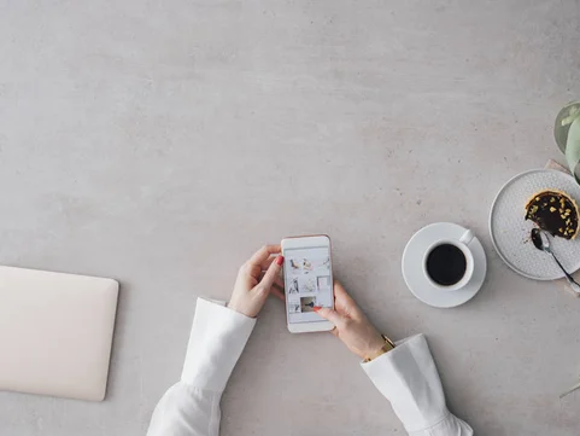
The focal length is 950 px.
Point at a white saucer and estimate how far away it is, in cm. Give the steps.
Pixel: (419, 266)
Endpoints: (412, 236), (469, 298)
Size in pixels = sqrt((469 - 412)^2 + (298 - 236)^2) = 84 px
True size: about 13.6 cm
Distance from the camera = focal length * true size / size in pixels = 950 * 13.6 / 84 = 153.8 cm
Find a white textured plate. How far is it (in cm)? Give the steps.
Pixel: (520, 227)
Endpoints: (505, 184), (576, 269)
Size in pixels = sqrt((576 - 505)^2 + (269 - 184)^2) = 111 px
True size: about 17.9 cm
Distance from the camera = focal length * true size / size in pixels = 950 * 17.9 / 111 = 153.2 cm
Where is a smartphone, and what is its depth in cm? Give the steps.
Pixel: (308, 282)
Endpoints: (306, 237), (308, 331)
Size in pixels = sqrt((308 - 306)^2 + (331 - 237)^2) = 94 px
True size: about 15.0 cm
Distance from the camera = focal length * true size / size in pixels = 950 * 15.0 / 94 = 151.6 cm
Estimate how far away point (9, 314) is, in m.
1.551
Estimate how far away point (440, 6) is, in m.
1.539
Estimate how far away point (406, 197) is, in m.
1.542
